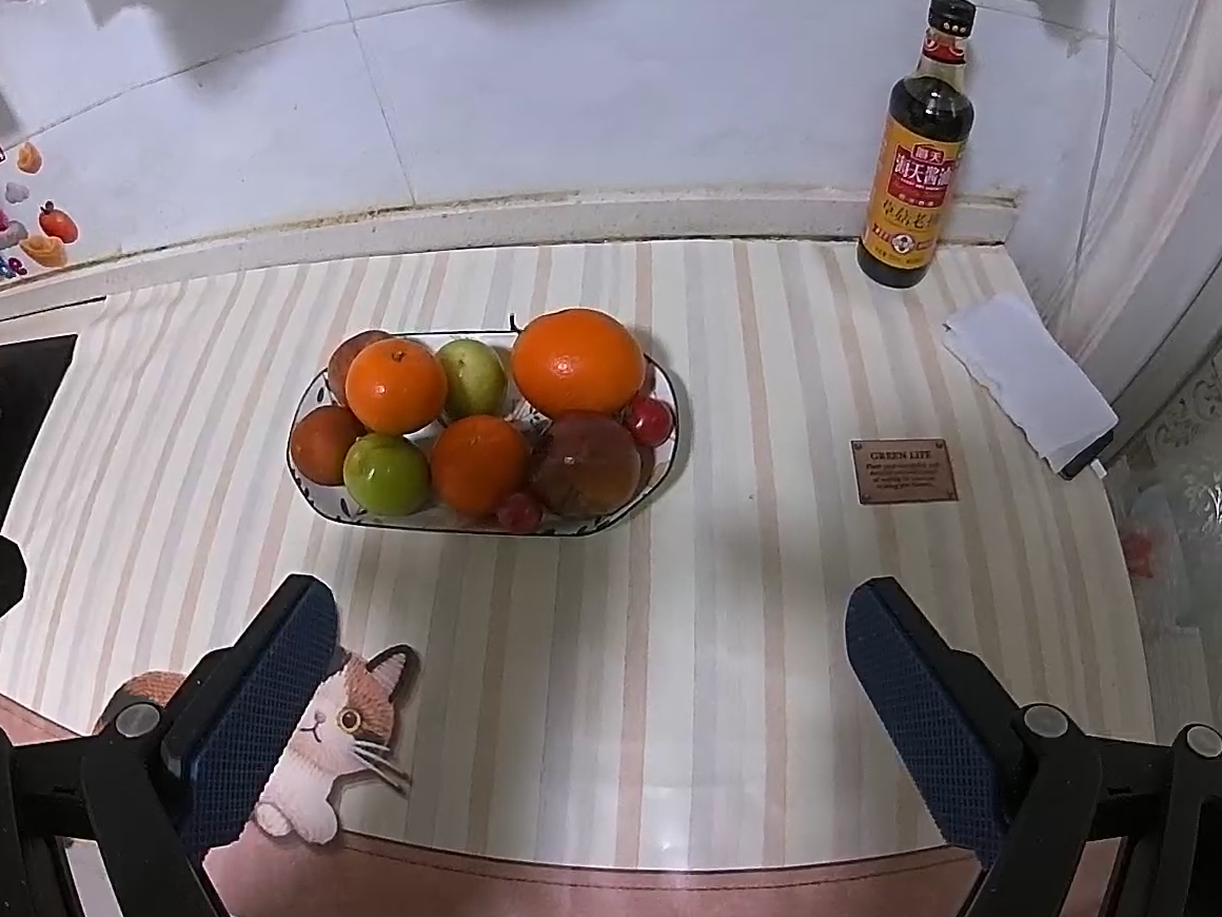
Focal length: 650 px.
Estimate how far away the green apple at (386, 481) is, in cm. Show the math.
True size ≈ 4.8 cm
Edge pixels: (386, 435), (386, 514)
Size in pixels = 514 - 435 = 79 px
Depth = focal length × true size / size in pixels = 650 × 4.8 / 79 = 39.5 cm
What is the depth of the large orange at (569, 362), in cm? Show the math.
True size ≈ 8.3 cm
Edge pixels: (512, 367), (643, 357)
Size in pixels = √((643 - 512)² + (367 - 357)²) = 131 px
Depth = focal length × true size / size in pixels = 650 × 8.3 / 131 = 41.2 cm
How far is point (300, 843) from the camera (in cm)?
30.4
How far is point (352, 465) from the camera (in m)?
0.380
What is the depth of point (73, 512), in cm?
45.3
